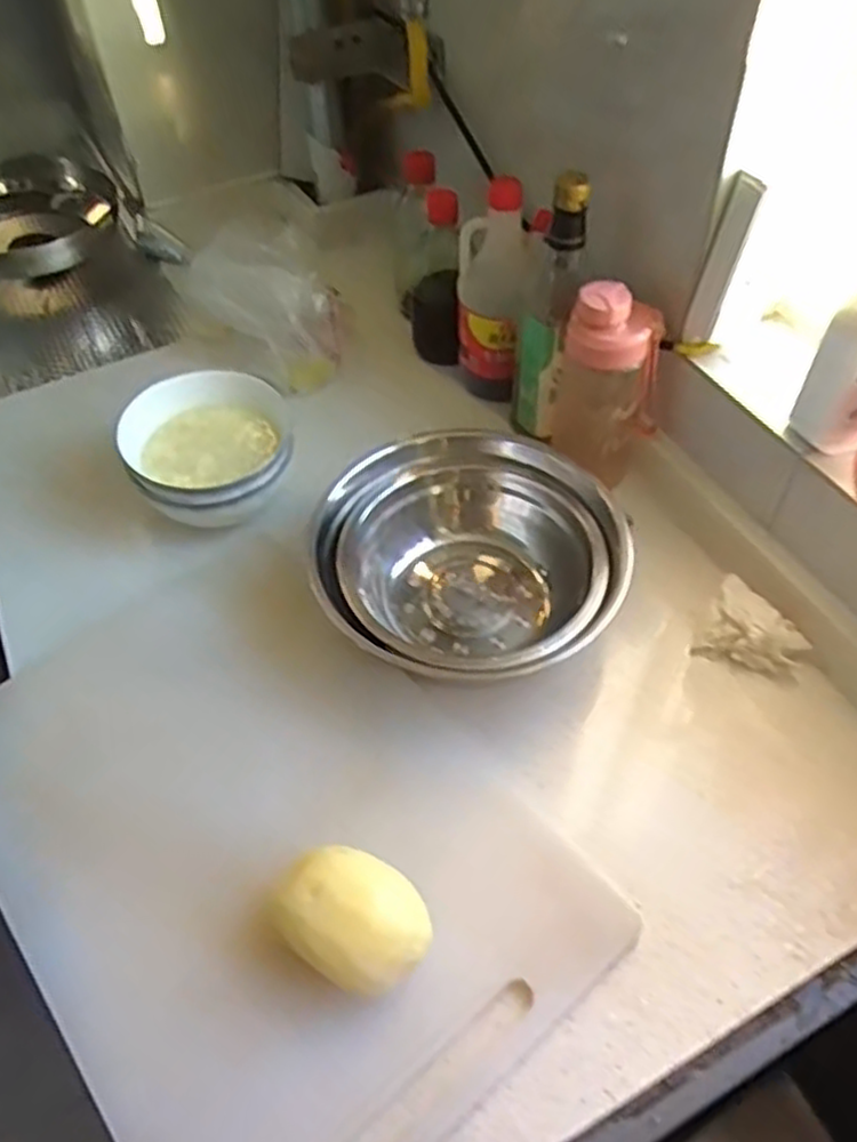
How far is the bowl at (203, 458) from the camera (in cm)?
74.0
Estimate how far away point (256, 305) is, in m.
0.822
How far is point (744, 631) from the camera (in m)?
0.650
